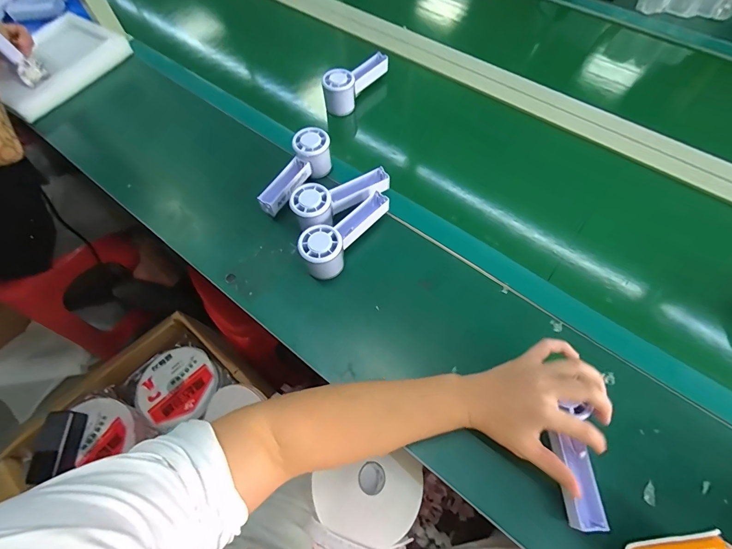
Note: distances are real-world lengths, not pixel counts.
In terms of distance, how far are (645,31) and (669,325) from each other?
788 mm

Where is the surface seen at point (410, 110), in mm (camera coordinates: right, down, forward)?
(97, -360, 800)

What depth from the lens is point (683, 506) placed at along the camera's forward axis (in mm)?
380

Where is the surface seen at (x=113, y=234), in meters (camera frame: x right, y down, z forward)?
(-0.638, -0.102, 0.920)

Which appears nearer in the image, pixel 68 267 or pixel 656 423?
pixel 656 423

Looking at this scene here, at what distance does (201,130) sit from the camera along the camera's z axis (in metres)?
0.92

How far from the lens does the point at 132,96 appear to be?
0.82m

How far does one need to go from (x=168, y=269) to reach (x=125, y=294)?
0.14 metres

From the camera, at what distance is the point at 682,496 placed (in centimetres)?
38.4

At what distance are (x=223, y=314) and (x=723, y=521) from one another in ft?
2.79

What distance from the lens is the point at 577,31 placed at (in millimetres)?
1024

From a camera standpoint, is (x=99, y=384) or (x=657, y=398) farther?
(x=99, y=384)

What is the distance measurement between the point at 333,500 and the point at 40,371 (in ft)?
4.33

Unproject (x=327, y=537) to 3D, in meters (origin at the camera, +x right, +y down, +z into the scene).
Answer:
(-0.050, 0.344, 0.475)

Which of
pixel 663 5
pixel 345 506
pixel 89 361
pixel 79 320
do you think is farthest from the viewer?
pixel 89 361

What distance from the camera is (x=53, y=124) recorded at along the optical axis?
0.72m

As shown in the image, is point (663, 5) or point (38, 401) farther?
point (38, 401)

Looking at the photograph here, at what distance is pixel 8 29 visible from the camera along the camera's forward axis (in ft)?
2.33

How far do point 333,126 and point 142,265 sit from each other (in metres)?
0.70

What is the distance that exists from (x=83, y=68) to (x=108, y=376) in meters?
0.67

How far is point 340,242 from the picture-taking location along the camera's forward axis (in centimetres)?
48.6

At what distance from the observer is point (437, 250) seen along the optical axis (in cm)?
54.7

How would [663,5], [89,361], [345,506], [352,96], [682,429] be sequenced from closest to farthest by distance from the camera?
[682,429], [345,506], [352,96], [663,5], [89,361]
